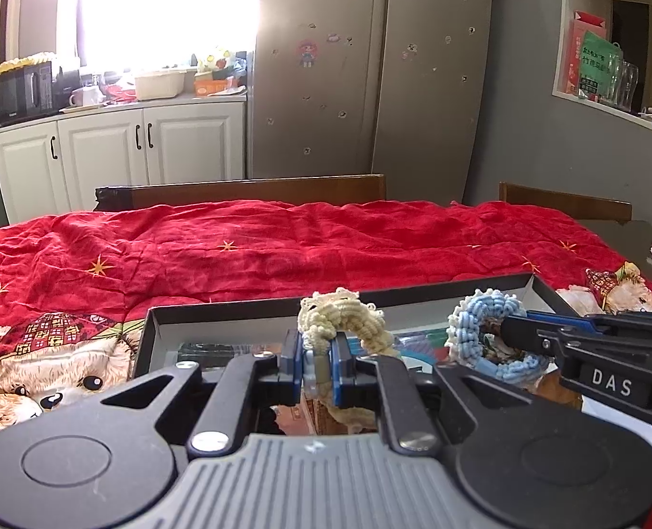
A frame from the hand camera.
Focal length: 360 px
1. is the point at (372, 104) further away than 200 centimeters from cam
no
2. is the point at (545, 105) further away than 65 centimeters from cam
yes
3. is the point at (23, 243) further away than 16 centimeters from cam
yes
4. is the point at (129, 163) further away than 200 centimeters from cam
no
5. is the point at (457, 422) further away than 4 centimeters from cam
yes
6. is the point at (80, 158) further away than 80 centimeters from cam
yes
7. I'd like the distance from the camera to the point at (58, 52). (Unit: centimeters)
roughly 123.7 centimeters
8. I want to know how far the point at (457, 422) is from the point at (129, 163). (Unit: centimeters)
roughly 167.3 centimeters
